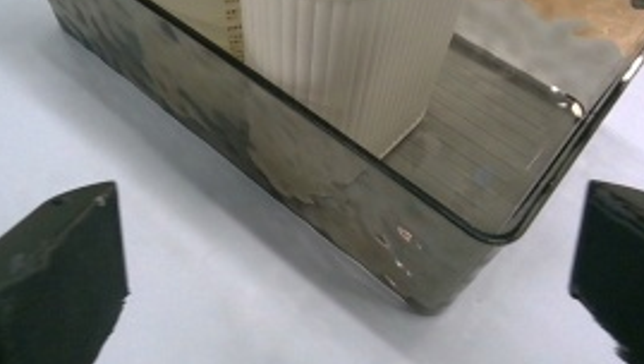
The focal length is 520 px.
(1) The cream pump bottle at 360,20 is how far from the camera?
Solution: approximately 14.8 centimeters
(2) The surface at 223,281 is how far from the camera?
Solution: approximately 21.7 centimeters
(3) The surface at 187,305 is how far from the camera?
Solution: approximately 21.1 centimeters
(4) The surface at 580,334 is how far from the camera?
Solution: approximately 21.5 centimeters
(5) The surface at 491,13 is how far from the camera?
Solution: approximately 27.8 centimeters
